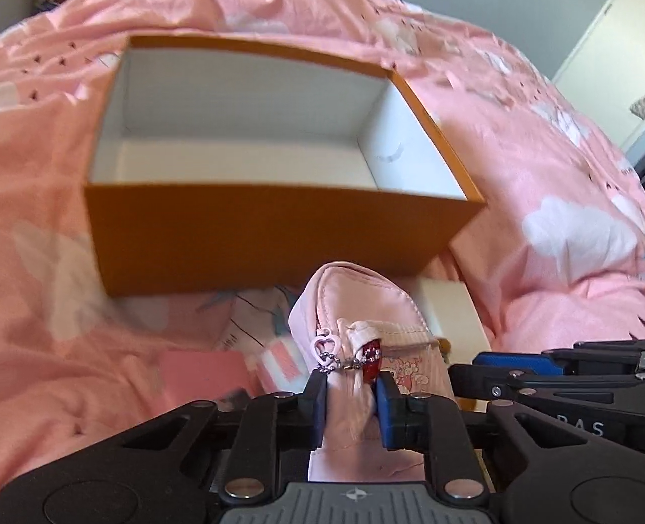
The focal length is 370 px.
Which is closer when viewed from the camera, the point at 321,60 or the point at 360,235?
the point at 360,235

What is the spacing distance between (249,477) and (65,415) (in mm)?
150

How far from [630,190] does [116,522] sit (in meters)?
1.003

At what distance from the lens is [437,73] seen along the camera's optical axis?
1.845ft

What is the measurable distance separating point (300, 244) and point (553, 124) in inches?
34.01

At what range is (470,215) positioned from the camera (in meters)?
0.280

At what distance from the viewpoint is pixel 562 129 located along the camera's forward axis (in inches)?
31.08

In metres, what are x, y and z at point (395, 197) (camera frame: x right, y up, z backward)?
(0.046, 0.042, -0.236)

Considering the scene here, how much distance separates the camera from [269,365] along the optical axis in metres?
0.229

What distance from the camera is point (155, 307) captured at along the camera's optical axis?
0.251 m

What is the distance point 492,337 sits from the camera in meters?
0.328

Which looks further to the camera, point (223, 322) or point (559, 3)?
point (559, 3)

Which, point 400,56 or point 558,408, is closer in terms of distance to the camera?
point 558,408

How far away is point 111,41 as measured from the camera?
1.337ft

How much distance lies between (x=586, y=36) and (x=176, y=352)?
269.2 centimetres

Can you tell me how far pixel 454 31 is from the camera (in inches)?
39.28

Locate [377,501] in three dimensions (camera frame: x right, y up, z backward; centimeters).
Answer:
(0.9, -4.1, -5.4)

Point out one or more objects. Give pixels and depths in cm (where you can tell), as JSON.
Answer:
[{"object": "open orange box", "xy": [264, 235], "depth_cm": 22.7}, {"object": "pink pouch", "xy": [354, 326], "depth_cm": 14.7}, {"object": "bed", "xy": [28, 216]}]
